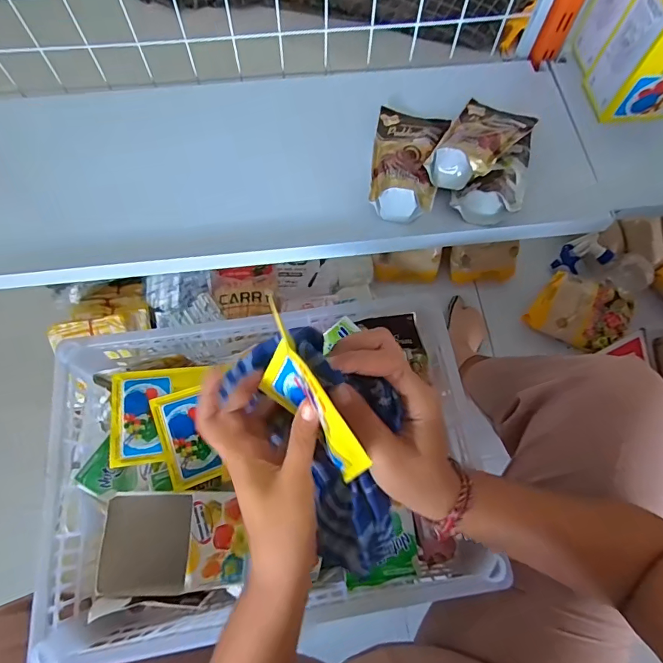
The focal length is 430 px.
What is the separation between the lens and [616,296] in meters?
0.896

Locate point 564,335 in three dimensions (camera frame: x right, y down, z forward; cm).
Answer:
(48.0, 0.8, 88.2)

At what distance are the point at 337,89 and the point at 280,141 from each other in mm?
119

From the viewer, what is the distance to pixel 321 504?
0.335 metres

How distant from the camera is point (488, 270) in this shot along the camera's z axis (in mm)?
923

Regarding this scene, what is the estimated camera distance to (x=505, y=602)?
17.55 inches

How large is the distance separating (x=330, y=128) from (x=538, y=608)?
674 millimetres

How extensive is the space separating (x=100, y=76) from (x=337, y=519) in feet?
2.131

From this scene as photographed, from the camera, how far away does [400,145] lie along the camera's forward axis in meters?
0.534

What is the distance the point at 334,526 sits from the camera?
12.91 inches

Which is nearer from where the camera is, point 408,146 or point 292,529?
point 292,529

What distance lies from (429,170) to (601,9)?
33.1 centimetres

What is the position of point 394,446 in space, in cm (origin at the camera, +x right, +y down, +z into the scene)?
(3.8, 7.0, 26.2)

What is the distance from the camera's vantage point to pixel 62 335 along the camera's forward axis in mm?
812

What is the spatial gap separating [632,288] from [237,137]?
836 millimetres

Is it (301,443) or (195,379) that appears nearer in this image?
(301,443)

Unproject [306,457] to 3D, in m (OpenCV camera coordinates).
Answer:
(-0.016, 0.081, 0.275)

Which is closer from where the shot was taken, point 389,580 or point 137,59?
point 389,580

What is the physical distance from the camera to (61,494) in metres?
0.435

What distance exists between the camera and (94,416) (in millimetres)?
509

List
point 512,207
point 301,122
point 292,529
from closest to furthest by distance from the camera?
point 292,529 < point 512,207 < point 301,122

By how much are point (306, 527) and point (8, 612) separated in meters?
0.406

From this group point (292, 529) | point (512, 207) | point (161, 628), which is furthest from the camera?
point (512, 207)
